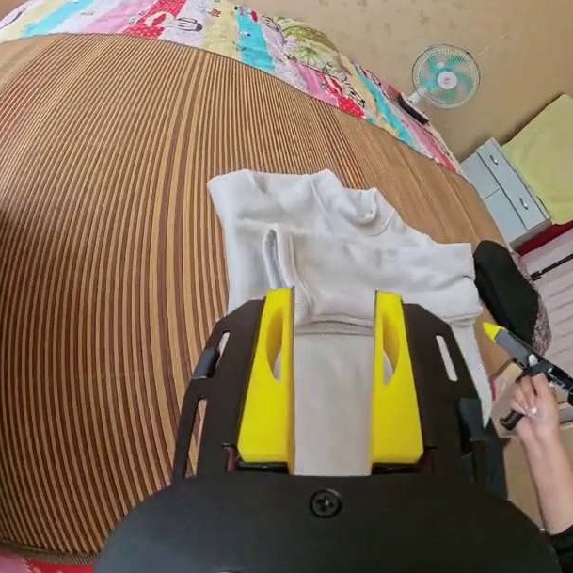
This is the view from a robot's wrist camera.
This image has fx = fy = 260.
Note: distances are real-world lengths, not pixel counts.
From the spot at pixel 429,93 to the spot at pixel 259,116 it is 130.8 centimeters.
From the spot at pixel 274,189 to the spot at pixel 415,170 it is 65.3 centimeters.
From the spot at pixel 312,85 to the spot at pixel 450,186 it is 66.6 centimeters.
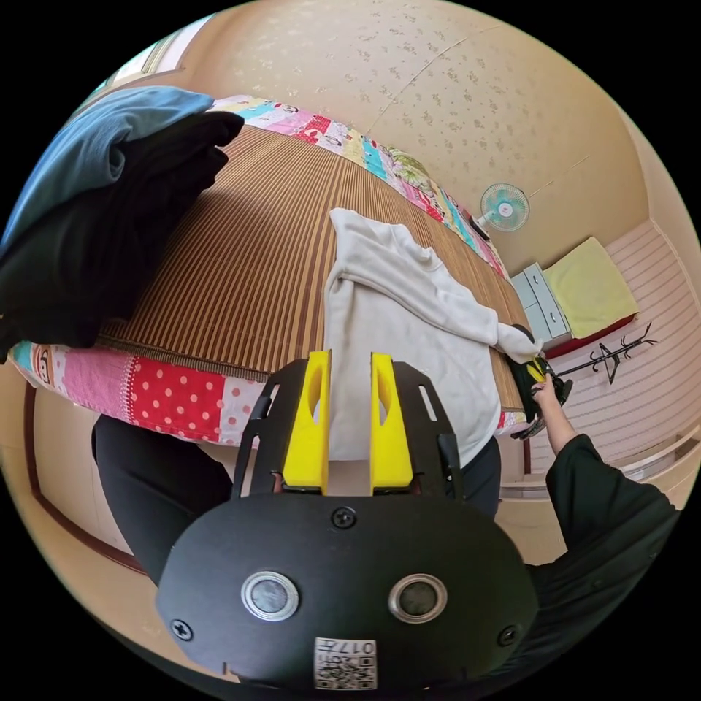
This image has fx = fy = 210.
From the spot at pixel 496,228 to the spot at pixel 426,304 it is 153.4 centimeters.
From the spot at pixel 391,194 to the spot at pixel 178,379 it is 86.7 centimeters.
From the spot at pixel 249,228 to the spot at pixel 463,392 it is 51.9 centimeters.
